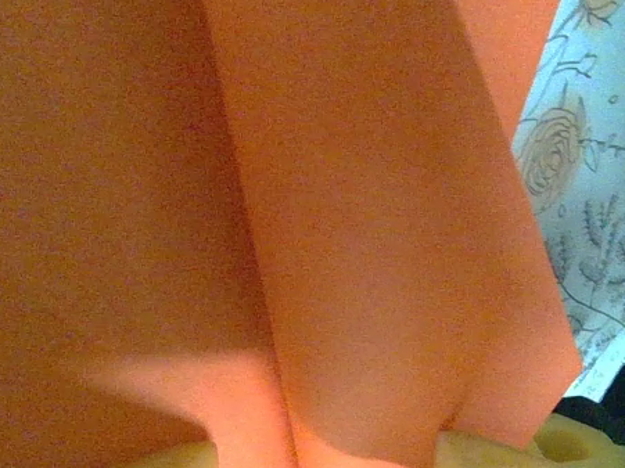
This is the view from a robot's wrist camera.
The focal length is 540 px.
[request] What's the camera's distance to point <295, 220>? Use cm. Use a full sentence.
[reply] The distance between the lens and point <295, 220> is 7.8 cm.
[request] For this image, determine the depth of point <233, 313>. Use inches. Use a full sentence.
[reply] The distance between the lens and point <233, 313> is 3.2 in.
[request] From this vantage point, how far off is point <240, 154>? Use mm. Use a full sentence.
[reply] The estimated depth of point <240, 154> from the camera is 74 mm.
